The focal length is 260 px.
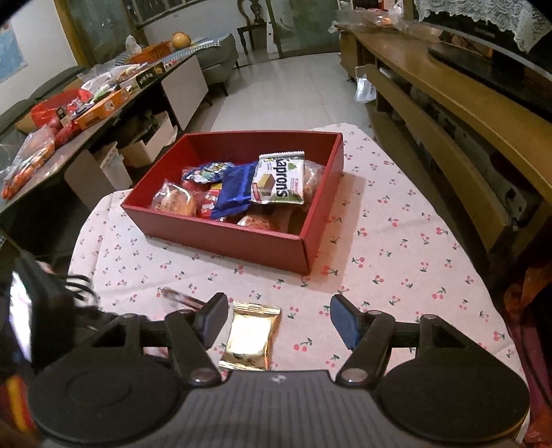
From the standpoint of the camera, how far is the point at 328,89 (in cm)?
131.4

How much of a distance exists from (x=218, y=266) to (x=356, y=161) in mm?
270

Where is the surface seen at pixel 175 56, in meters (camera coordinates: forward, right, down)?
(1.206, -0.643, -1.141)

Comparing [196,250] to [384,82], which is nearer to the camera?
[196,250]

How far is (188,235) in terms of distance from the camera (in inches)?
12.48

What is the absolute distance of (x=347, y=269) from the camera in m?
0.282

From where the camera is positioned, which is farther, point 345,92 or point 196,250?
point 345,92

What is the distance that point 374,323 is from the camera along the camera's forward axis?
0.277ft

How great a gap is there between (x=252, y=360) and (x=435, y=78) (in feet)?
1.725

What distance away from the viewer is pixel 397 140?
66.2 centimetres

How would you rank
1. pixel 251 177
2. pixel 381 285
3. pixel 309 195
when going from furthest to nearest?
1. pixel 251 177
2. pixel 309 195
3. pixel 381 285

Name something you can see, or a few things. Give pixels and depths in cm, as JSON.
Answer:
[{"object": "cluttered side table", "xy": [86, 107], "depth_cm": 67.3}, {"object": "wooden cabinet", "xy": [465, 113], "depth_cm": 24.7}, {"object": "gold packet", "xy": [250, 339], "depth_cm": 24.6}]

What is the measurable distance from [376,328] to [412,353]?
0.177 m

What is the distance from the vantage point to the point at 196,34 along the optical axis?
2.685 meters

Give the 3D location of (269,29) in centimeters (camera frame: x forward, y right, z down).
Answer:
(221.2, -10.5, -240.7)

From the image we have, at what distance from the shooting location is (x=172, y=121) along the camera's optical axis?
1.002 metres

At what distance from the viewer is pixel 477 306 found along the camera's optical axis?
217mm

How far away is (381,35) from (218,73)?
1.116 meters
